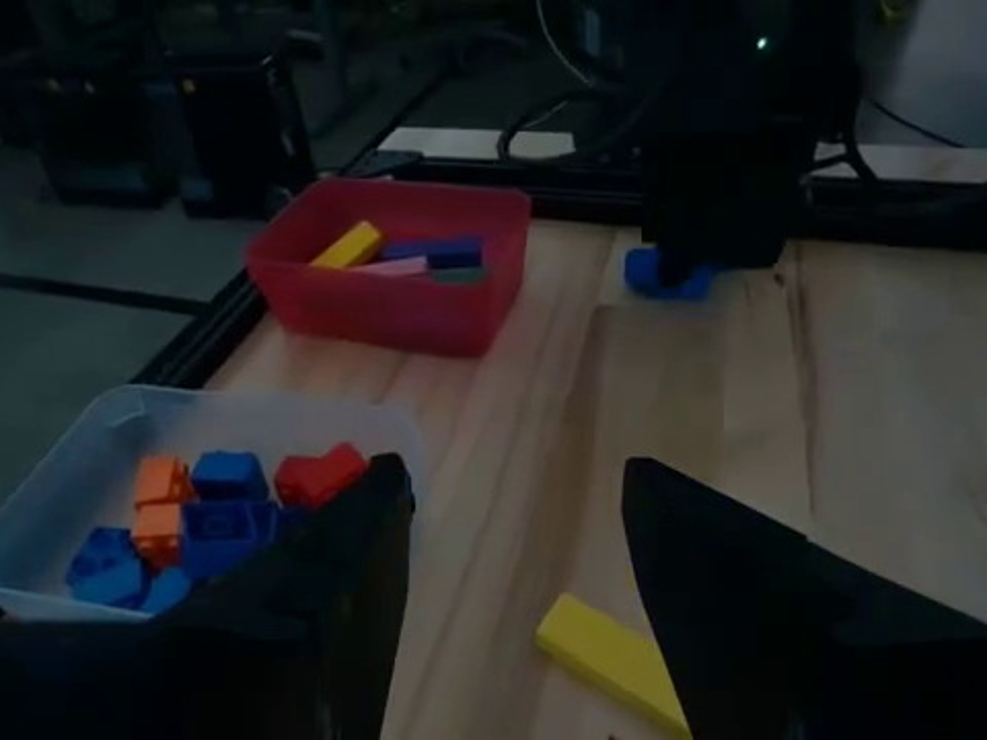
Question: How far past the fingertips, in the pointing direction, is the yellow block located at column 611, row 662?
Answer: 12.6 centimetres

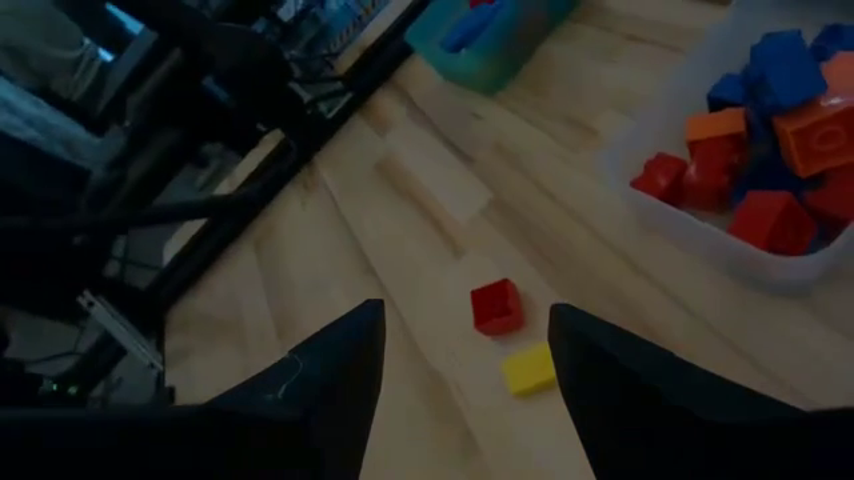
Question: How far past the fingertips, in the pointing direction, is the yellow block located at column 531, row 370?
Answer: 14.2 centimetres

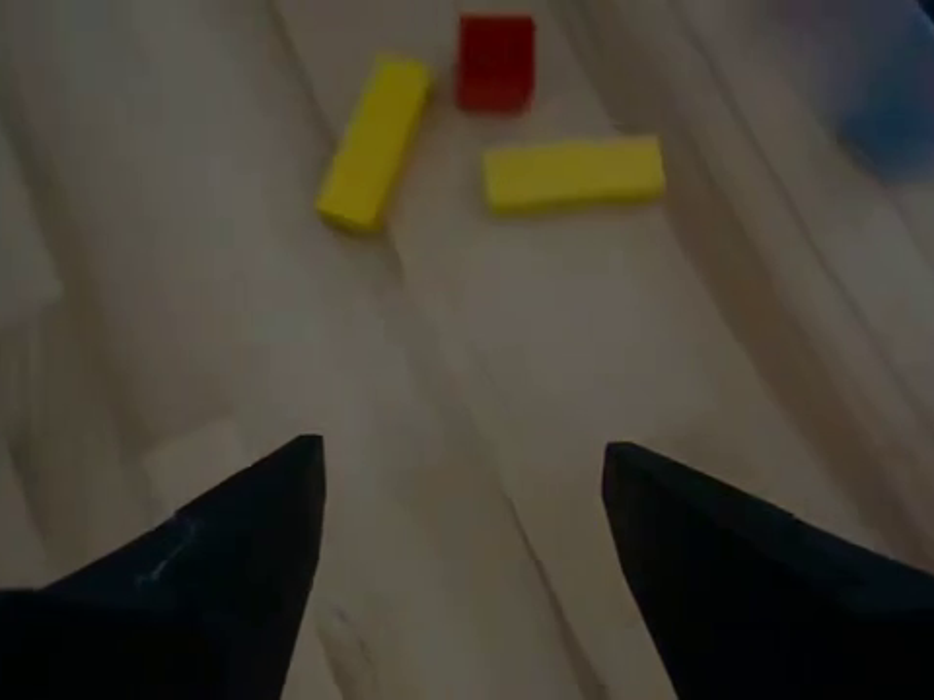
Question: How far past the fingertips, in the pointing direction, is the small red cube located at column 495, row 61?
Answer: 18.8 centimetres

